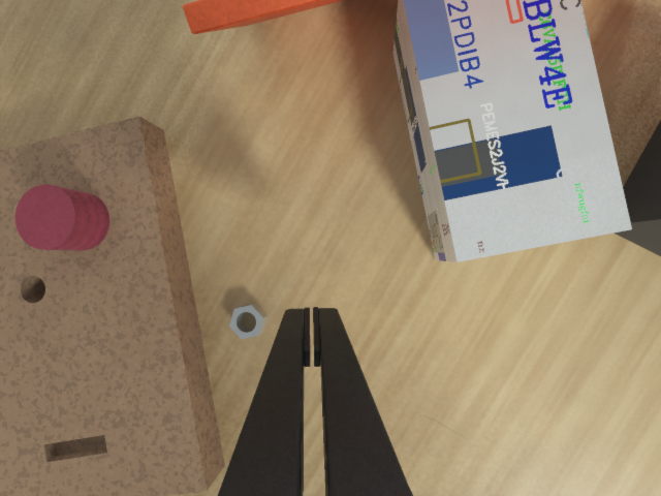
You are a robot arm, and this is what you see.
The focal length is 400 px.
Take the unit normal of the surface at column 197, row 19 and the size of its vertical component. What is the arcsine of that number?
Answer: 58°.
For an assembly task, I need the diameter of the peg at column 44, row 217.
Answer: 0.9 inches.
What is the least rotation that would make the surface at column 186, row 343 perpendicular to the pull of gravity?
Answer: 90°.
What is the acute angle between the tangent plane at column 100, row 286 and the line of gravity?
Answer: 90°.
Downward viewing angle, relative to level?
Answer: 84°.
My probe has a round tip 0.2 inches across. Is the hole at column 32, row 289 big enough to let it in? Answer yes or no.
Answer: Yes.
